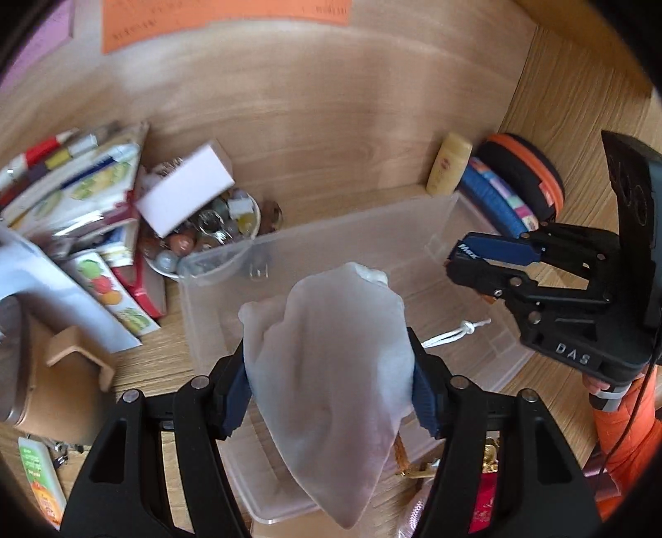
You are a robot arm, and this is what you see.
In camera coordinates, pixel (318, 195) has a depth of 30.5 centimeters.
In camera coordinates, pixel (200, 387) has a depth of 7.2 centimeters.
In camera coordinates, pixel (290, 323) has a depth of 10.2 centimeters.
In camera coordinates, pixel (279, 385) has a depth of 8.8 centimeters.
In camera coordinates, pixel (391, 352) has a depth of 9.1 centimeters.
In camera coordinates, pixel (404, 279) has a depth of 25.3 centimeters.
